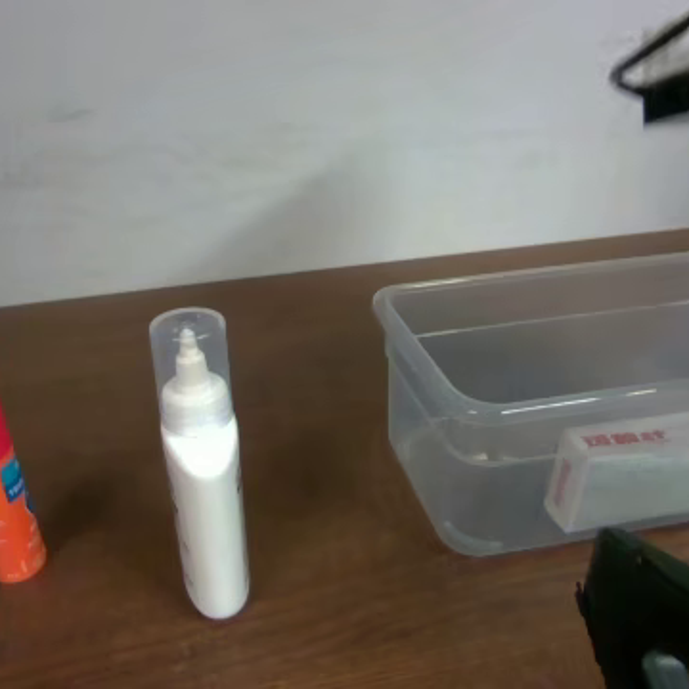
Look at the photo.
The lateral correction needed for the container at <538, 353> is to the right.
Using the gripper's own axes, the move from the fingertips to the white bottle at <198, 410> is 3.5 cm to the left, 5.5 cm down and 13.3 cm forward.
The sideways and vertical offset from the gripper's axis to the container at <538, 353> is 16.0 cm to the right and 10.8 cm down.
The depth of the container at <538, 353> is 40.0 cm.
